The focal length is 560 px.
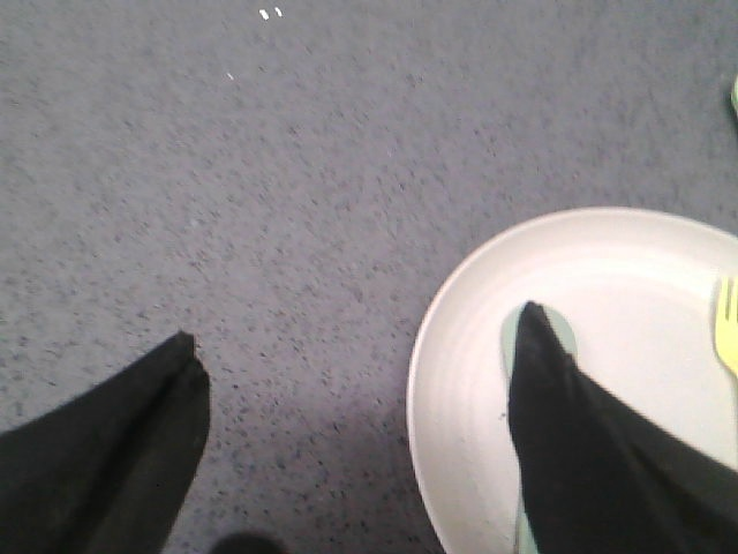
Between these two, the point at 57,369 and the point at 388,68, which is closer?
the point at 57,369

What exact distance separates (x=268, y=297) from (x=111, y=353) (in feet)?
0.272

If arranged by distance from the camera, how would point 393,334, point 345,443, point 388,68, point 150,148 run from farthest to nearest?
point 388,68, point 150,148, point 393,334, point 345,443

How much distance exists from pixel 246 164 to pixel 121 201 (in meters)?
0.077

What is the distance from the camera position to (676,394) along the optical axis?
11.04 inches

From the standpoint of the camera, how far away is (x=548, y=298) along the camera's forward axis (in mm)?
305

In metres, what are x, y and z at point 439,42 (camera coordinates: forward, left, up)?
(0.427, -0.053, 0.157)

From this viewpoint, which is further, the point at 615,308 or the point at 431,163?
the point at 431,163

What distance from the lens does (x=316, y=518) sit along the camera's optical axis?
9.90 inches

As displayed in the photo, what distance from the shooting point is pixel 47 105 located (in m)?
0.384

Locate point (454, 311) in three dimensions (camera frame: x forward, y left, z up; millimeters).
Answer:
(286, -43, -30)

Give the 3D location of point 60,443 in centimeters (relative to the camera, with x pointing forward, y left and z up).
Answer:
(7.2, 3.9, -2.4)

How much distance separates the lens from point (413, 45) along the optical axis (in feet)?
1.391

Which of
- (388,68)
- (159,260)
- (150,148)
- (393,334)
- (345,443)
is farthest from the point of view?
(388,68)

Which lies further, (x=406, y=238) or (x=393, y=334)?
(x=406, y=238)

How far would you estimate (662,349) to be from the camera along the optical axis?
0.292 m

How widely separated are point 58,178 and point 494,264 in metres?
0.268

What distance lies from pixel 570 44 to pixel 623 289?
0.694 feet

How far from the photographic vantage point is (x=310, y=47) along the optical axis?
1.380ft

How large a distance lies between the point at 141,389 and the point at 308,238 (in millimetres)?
243

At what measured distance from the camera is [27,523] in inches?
2.44

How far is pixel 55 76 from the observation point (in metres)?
0.400

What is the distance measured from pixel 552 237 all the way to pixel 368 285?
104 mm
